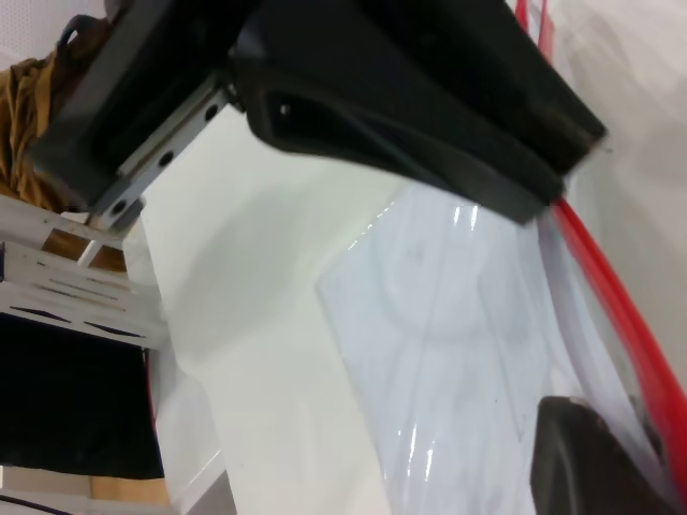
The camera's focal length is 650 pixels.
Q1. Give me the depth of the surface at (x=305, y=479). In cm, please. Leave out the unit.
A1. 39.5

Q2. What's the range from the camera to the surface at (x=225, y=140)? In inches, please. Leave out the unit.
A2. 24.2

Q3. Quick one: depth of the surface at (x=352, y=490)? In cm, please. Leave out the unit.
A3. 36.4

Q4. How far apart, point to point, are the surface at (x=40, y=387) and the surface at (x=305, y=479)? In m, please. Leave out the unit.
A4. 0.826

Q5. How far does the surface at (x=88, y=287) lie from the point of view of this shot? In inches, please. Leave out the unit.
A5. 45.5

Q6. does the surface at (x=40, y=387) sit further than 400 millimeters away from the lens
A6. yes

